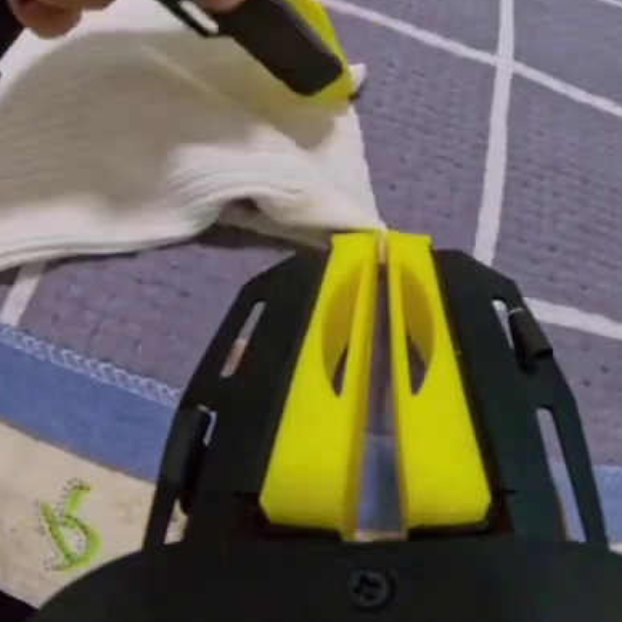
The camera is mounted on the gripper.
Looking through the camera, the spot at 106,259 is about 180mm away.
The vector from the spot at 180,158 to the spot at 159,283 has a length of 51mm.
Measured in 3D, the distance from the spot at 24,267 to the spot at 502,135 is 249mm.
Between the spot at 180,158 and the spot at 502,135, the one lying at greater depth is the spot at 502,135.
